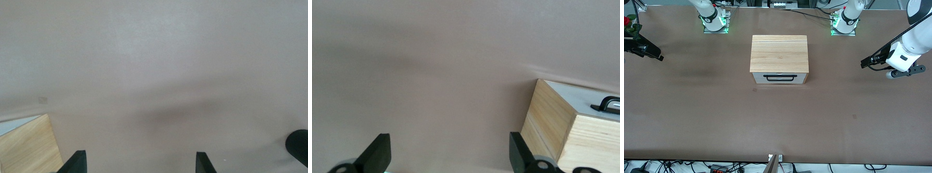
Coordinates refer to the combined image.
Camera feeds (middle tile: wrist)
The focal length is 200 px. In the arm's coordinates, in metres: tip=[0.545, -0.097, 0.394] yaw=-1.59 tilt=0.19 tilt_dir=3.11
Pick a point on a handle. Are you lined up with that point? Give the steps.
Handle: pixel (607, 100)
Spot straight below the gripper: (459, 43)
Offset right in the picture ≈ 0.317 m
Offset up in the picture ≈ -0.102 m
Picture right, in the arm's axes = (cos(yaw), sin(yaw)) = (cos(-1.59), sin(-1.59)) = (-0.019, -1.000)
Picture up, in the arm's axes = (-sin(yaw), cos(yaw)) = (1.000, -0.019)
Move = offset right × picture right + offset up × picture up = 0.317 × (-0.019, -1.000) + (-0.102) × (1.000, -0.019) = (-0.108, -0.315) m
Goal = tip + move = (0.545, -0.097) + (-0.108, -0.315) = (0.437, -0.412) m
Distance to move = √((-0.108)² + (-0.315)²) = 0.333 m
Lined up (within 0.02 m)? 0.333 ≥ 0.02, so no
